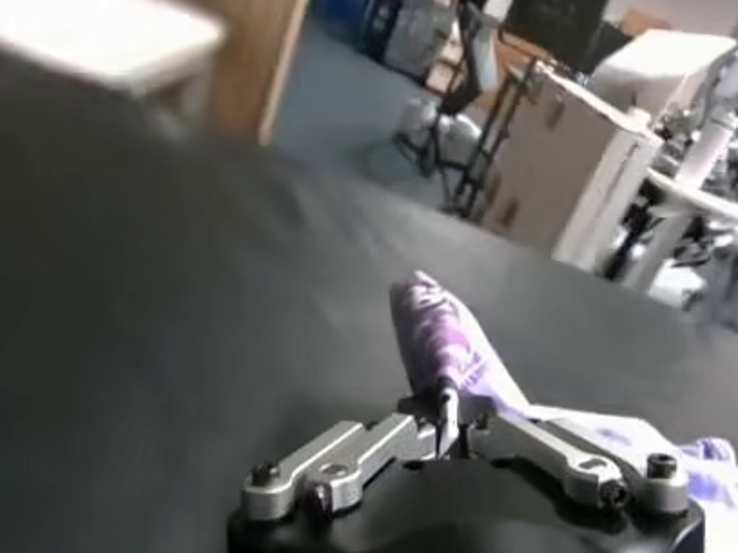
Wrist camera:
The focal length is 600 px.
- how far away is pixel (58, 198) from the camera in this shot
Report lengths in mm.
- 378 millimeters.
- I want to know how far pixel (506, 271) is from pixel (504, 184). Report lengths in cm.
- 136.3 centimeters.
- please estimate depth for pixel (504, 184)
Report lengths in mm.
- 1836 millimeters.
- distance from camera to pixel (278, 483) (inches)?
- 6.4 inches.
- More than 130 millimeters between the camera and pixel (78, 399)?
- Yes.
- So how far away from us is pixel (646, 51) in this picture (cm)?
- 262.3 centimeters.
